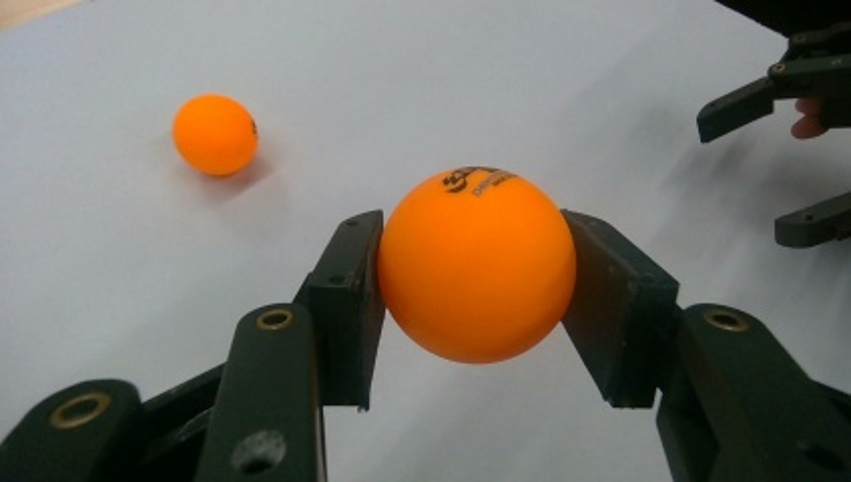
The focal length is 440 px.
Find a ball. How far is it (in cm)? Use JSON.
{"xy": [213, 129], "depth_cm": 21.1}
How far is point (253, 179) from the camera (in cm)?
23.8
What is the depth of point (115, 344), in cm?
18.8
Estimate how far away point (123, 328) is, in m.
0.191
